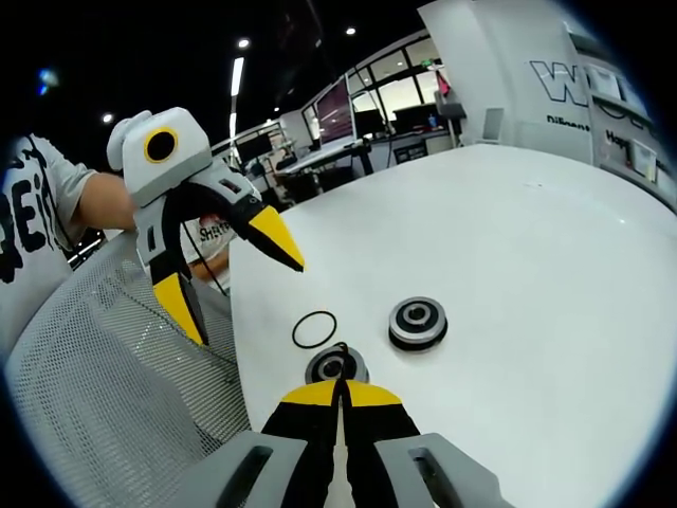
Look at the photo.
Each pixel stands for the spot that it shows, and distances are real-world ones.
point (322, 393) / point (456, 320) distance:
13 centimeters.
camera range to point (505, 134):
132 centimeters.
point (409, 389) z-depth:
13 centimeters.
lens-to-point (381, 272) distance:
24 centimeters.
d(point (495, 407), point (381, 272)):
18 centimeters.
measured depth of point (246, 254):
41 centimeters.
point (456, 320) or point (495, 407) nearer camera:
Point (495, 407).
